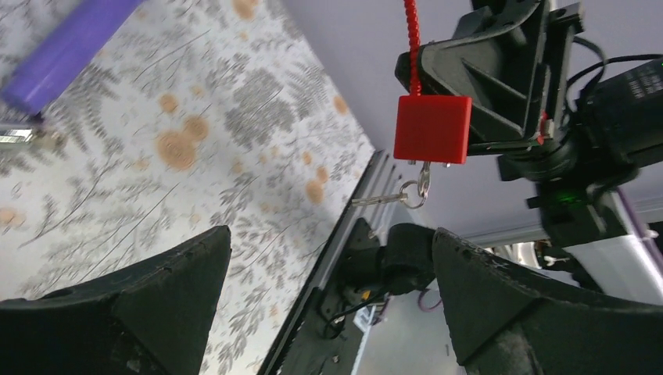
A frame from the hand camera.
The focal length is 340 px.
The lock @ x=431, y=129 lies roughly 6.7 centimetres from the fingertips.
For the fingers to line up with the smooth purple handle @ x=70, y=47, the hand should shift 22.4 centimetres to the left.
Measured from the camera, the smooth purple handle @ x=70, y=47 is 28.6 centimetres away.
